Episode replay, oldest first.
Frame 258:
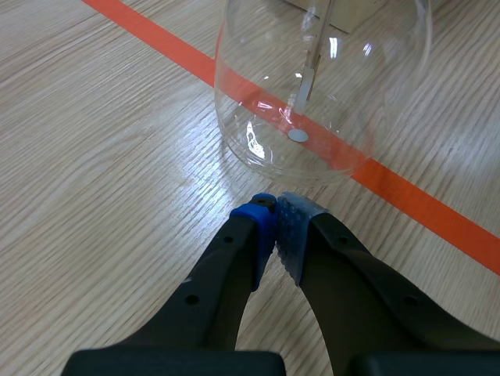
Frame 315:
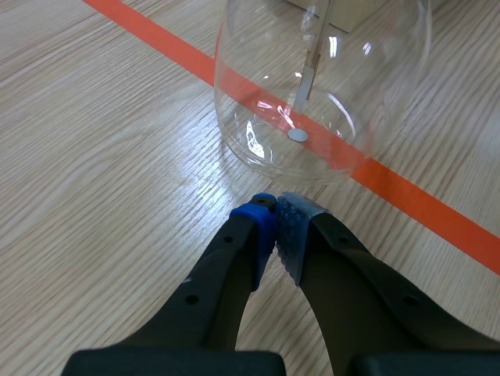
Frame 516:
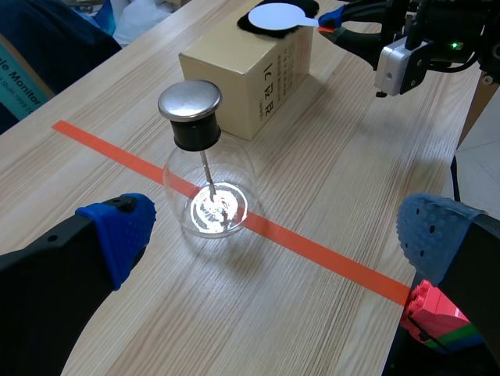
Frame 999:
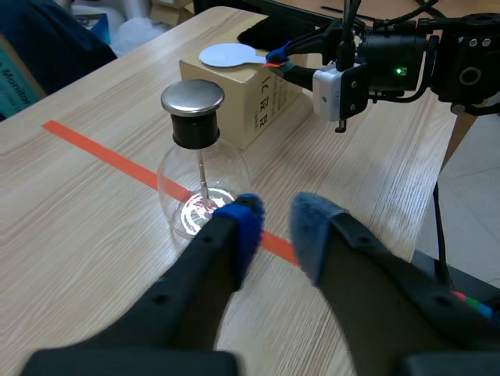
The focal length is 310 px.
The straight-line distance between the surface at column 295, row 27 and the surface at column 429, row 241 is 96 cm.
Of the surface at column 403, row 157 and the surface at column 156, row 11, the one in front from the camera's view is the surface at column 403, row 157.
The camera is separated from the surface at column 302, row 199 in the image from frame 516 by 35 cm.
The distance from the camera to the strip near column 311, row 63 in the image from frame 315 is 15 cm.
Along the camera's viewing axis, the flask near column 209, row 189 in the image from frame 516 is 29 cm out.
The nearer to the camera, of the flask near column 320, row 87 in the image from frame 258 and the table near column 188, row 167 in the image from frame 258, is the table.
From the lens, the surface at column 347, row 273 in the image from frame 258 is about 8 cm away.
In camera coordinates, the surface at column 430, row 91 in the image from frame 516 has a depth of 44 cm.
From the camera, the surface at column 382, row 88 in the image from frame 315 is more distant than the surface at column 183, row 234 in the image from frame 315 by 5 cm.
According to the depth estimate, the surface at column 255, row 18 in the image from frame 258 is 24 cm from the camera.
